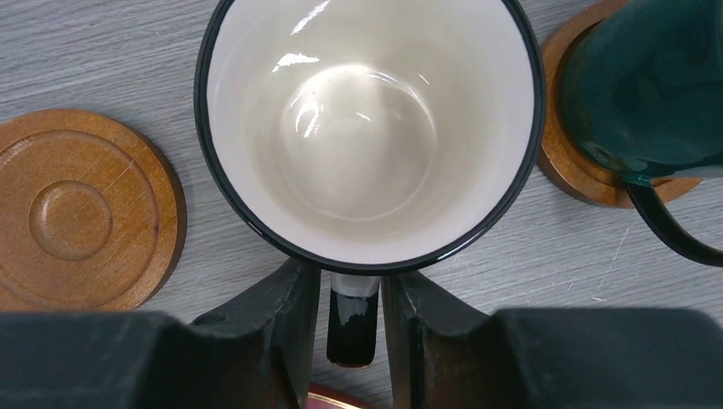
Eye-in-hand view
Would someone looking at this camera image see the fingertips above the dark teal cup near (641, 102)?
No.
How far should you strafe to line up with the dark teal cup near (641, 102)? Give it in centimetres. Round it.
Right by 11 cm.
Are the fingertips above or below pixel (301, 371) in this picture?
Above.
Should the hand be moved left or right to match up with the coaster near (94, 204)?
Left.
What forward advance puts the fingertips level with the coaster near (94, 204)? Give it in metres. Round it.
0.04 m.
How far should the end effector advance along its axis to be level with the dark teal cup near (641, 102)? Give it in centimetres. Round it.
4 cm.
